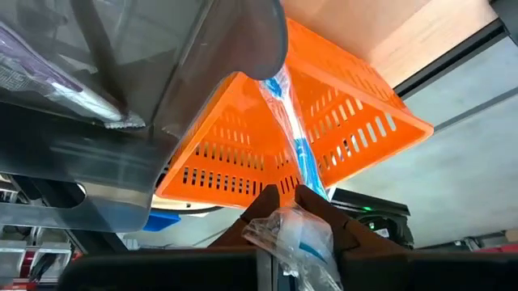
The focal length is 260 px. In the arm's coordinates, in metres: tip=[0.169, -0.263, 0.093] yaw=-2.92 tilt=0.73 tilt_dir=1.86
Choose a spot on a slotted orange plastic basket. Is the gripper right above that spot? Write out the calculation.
Slotted orange plastic basket: at (368, 129)
Spot straight below the gripper: (268, 45)
Error right in the image ≈ 0.063 m
Error up in the image ≈ -0.040 m
Image right, in the arm's axes = (cos(yaw), sin(yaw)) = (cos(-2.92), sin(-2.92)) = (-0.976, -0.220)
Image up, in the arm's axes = (-sin(yaw), cos(yaw)) = (0.220, -0.976)
Move = error right * image right + error up * image up = 0.063 * (-0.976, -0.220) + (-0.040) * (0.220, -0.976) = (-0.070, 0.025) m
Goal = tip + move = (0.169, -0.263) + (-0.070, 0.025) = (0.099, -0.238) m
Distance to move = sqrt((-0.070)^2 + 0.025^2) = 0.074 m
Lined up (within 0.02 m)? 0.074 >= 0.02, so no
